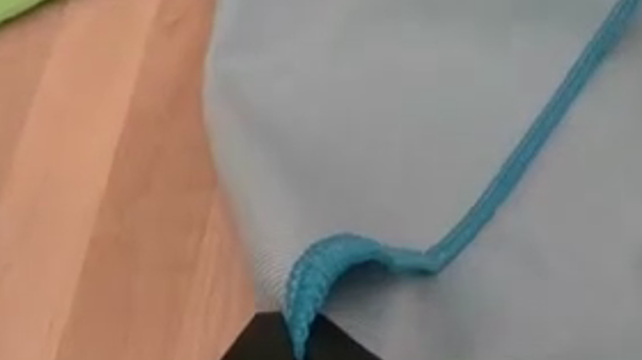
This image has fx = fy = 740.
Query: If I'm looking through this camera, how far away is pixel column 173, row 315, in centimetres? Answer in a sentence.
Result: Pixel column 173, row 315 sits 28.1 centimetres from the camera.
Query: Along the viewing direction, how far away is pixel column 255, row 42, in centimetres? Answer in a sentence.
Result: The depth of pixel column 255, row 42 is 32.0 centimetres.
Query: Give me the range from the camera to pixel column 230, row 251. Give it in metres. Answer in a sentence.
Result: Pixel column 230, row 251 lies at roughly 0.290 metres from the camera.
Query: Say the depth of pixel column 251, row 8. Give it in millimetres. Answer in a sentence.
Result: The camera sees pixel column 251, row 8 at a depth of 327 millimetres.
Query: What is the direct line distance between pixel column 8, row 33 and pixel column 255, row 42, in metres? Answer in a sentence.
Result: The real-world distance between pixel column 8, row 33 and pixel column 255, row 42 is approximately 0.125 metres.
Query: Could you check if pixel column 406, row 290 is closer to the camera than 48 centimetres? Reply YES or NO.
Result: YES
